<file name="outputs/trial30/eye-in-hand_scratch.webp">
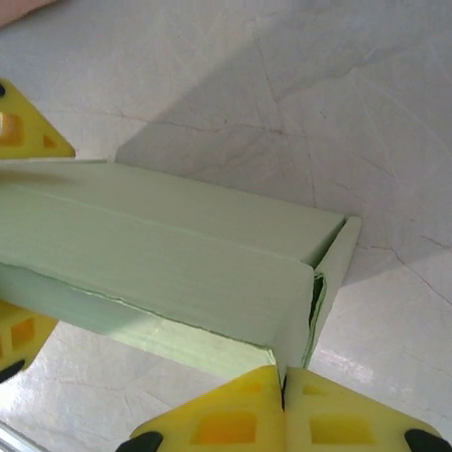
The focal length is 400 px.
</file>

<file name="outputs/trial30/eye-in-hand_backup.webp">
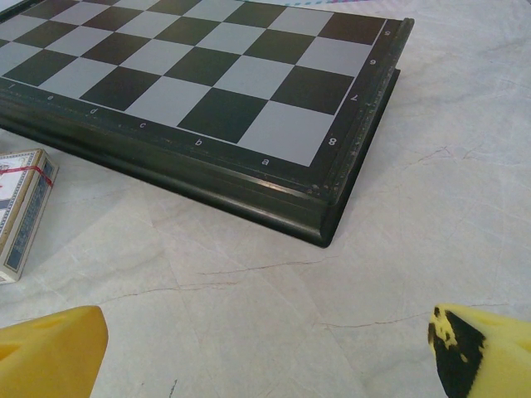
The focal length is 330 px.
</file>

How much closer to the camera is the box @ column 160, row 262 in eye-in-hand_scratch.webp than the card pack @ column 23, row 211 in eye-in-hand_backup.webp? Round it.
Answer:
3 in
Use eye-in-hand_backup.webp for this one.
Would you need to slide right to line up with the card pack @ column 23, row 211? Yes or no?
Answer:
no
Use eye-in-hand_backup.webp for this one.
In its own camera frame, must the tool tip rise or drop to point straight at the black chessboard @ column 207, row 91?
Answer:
up
